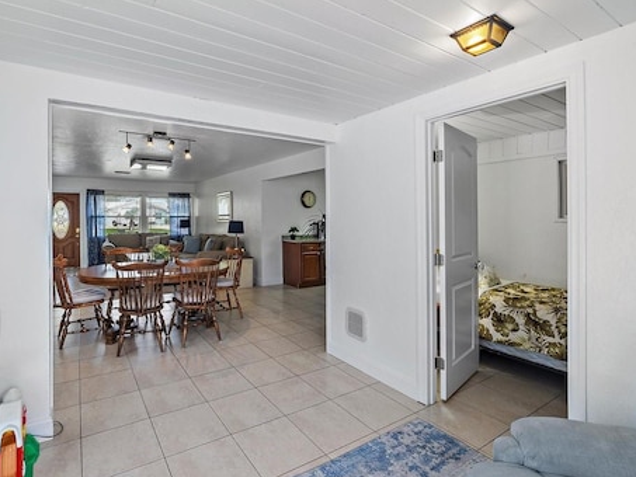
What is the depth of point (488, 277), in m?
3.62
